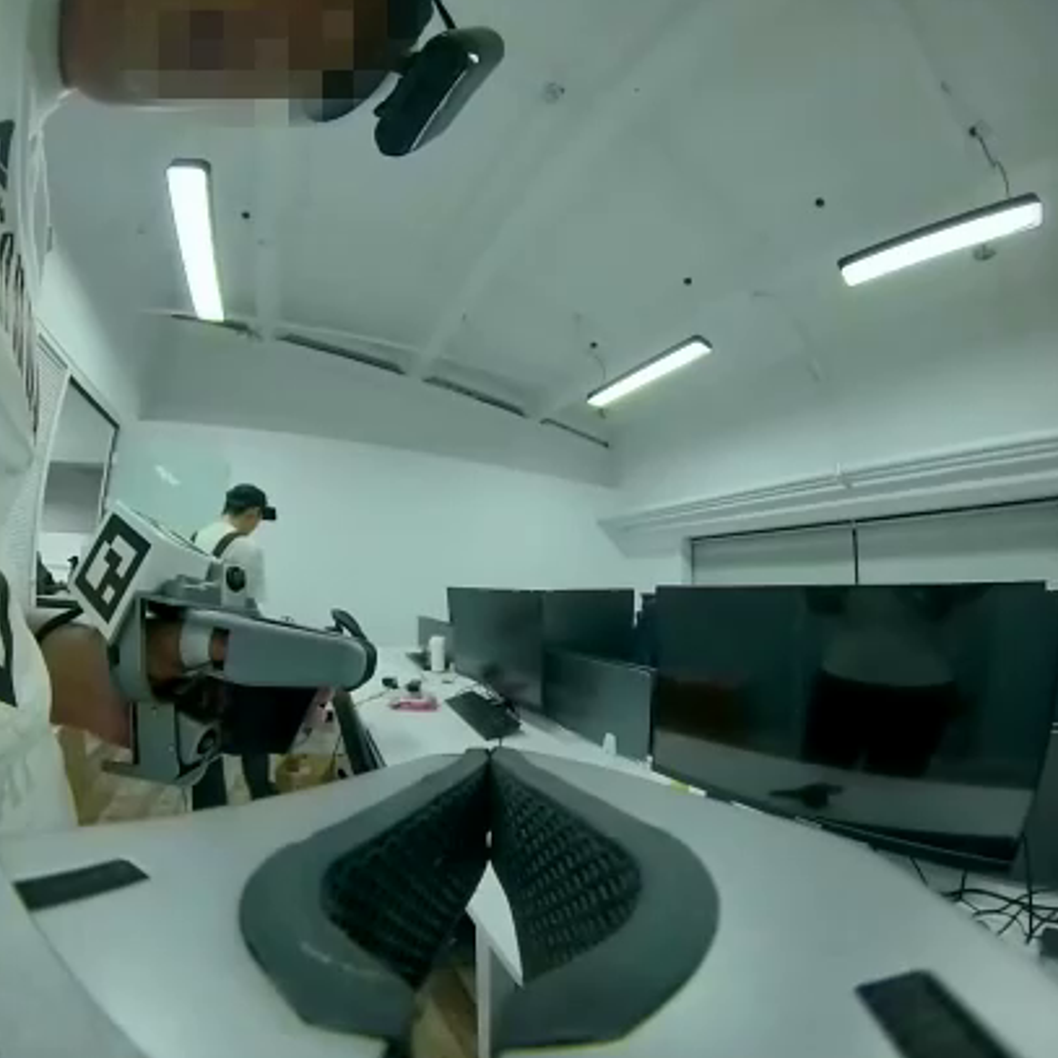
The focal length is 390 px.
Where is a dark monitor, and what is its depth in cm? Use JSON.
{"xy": [497, 622], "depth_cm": 135.4}
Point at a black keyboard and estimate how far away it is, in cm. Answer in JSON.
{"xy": [492, 721], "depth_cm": 125.7}
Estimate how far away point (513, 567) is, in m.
4.074
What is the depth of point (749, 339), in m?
2.816
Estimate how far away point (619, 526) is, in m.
4.671
